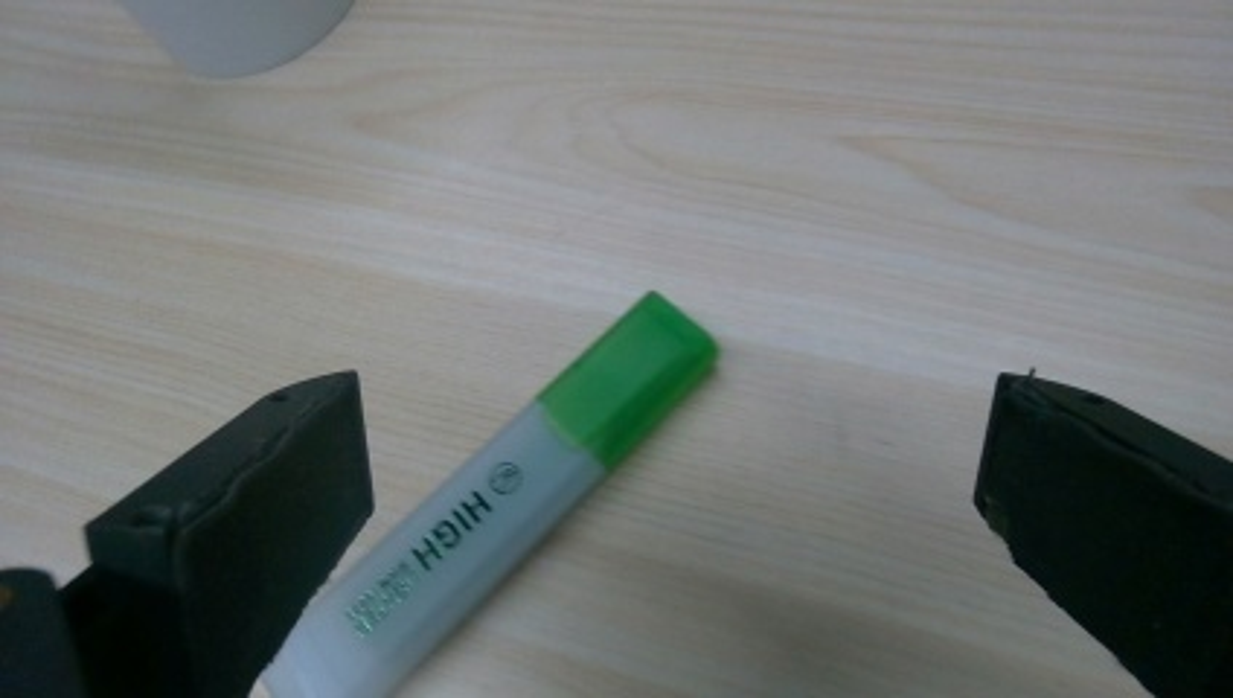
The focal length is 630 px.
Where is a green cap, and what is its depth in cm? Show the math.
Location: (644, 364)
Edge pixels: (568, 440), (687, 321)
Size in the image = sqrt((687 - 568)^2 + (440 - 321)^2) = 168 px
Real size ≈ 4.0 cm
Distance from the camera = focal length * real size / size in the image = 630 * 4.0 / 168 = 15.0 cm
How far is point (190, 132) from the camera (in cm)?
22.6
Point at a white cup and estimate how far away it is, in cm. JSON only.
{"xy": [228, 36], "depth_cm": 22.0}
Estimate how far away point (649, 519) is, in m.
0.15
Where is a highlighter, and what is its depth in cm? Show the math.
Location: (373, 623)
Edge pixels: (451, 476), (525, 550)
Size in the image = sqrt((525 - 451)^2 + (550 - 476)^2) = 105 px
Real size ≈ 2.3 cm
Distance from the camera = focal length * real size / size in the image = 630 * 2.3 / 105 = 13.8 cm
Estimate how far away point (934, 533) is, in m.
0.14
